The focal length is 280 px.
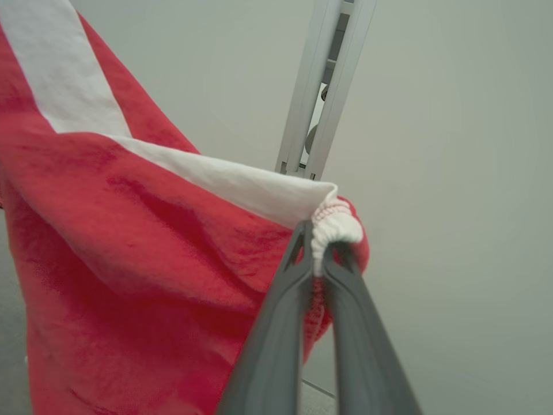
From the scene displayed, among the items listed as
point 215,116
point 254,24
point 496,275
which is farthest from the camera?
point 215,116

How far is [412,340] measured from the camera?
0.47 metres

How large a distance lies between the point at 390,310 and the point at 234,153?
1.278ft

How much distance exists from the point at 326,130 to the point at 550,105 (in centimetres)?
30.3

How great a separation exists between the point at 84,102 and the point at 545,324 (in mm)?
614

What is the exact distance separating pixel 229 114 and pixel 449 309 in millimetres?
495

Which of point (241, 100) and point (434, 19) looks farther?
point (241, 100)

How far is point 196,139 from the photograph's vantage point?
1.789 feet

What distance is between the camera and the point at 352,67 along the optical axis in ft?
1.35

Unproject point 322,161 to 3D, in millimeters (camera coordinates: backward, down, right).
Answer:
(-463, -76, 77)

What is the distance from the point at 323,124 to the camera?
449mm

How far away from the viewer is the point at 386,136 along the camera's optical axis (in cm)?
41.4

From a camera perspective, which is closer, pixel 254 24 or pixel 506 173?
pixel 506 173

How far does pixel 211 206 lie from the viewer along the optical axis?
0.479ft

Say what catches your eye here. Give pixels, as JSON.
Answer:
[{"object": "red cloth", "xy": [129, 259]}]

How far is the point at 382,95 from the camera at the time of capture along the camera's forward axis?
0.40 m

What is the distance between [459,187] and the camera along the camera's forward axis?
0.39 meters

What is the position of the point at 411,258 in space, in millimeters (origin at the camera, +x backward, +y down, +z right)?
(-439, 83, 217)
